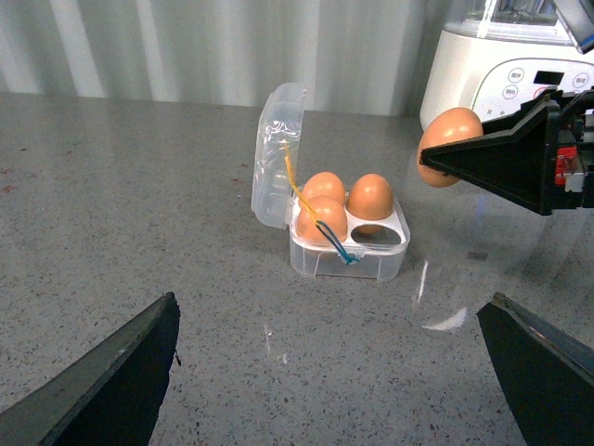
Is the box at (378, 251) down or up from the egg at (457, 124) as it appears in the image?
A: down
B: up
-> A
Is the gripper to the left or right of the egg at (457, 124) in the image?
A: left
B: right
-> A
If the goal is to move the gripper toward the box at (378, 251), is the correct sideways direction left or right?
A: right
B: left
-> A
